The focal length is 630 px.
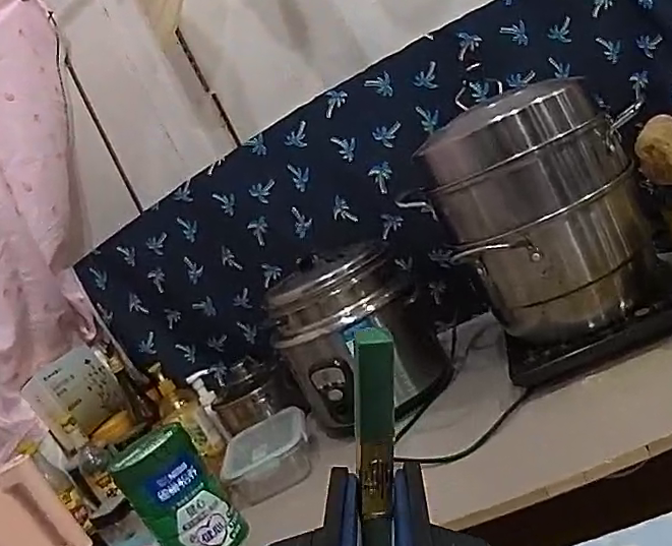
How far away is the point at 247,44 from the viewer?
1274mm

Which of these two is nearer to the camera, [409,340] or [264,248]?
[409,340]

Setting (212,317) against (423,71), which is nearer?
(423,71)

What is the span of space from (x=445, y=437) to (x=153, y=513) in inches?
16.33

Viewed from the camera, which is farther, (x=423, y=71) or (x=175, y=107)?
(x=175, y=107)

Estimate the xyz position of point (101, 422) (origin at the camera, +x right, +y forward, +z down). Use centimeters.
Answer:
(-49.7, 123.5, 30.4)

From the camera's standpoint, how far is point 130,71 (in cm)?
134.0

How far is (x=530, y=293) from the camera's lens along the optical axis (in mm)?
801

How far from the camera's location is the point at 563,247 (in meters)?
0.760

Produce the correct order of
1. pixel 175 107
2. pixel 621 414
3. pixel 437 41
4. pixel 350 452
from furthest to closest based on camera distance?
pixel 175 107 > pixel 437 41 > pixel 350 452 > pixel 621 414

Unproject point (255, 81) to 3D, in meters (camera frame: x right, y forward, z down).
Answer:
(-0.172, 1.290, -0.406)

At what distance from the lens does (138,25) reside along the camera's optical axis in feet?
4.302

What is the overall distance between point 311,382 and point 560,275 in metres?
0.421

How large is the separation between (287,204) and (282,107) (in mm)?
229

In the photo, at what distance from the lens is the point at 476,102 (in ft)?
3.583

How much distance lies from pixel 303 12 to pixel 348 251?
565 mm

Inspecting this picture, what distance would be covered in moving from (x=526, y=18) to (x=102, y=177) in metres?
0.989

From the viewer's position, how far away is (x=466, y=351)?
110.7 cm

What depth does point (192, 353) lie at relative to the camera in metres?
1.384

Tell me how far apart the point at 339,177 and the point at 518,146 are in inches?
19.22

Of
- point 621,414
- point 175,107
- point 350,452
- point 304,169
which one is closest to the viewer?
point 621,414

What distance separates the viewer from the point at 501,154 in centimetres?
75.7

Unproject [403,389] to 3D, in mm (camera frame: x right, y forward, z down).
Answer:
(104, 962, 181)
